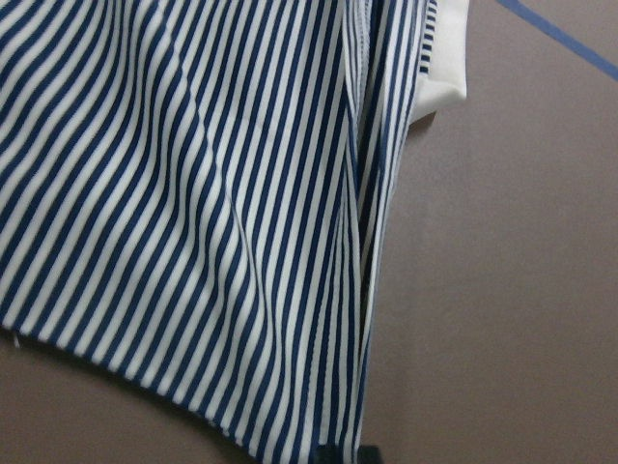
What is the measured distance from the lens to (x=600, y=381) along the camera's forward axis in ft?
0.749

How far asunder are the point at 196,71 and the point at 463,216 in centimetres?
14.4

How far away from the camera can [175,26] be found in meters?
0.189

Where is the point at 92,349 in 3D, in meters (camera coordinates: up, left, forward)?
(-0.043, 0.078, 0.160)

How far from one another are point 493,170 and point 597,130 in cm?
8.6

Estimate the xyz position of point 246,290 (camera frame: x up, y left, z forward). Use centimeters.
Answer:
(-2.3, 2.4, 16.9)

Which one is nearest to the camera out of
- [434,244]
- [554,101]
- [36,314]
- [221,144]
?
[36,314]

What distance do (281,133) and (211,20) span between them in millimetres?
59

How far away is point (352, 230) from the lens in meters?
0.175

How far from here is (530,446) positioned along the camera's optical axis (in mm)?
208

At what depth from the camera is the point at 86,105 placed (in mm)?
175

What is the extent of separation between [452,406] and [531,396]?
4.5 cm

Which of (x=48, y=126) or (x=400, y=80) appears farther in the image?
(x=400, y=80)

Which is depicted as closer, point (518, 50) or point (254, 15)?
point (254, 15)

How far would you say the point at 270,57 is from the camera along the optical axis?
200 mm

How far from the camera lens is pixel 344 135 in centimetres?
19.7

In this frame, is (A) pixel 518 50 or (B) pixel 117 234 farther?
(A) pixel 518 50

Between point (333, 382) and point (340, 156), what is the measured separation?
94 mm

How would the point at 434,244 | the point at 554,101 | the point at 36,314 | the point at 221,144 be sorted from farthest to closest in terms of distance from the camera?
the point at 554,101 > the point at 434,244 > the point at 221,144 > the point at 36,314

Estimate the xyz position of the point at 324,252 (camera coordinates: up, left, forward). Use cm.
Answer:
(-0.9, -0.6, 18.5)

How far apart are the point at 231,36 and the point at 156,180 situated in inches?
2.92

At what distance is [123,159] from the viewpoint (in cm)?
17.4

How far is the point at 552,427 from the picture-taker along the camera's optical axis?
21.4 centimetres
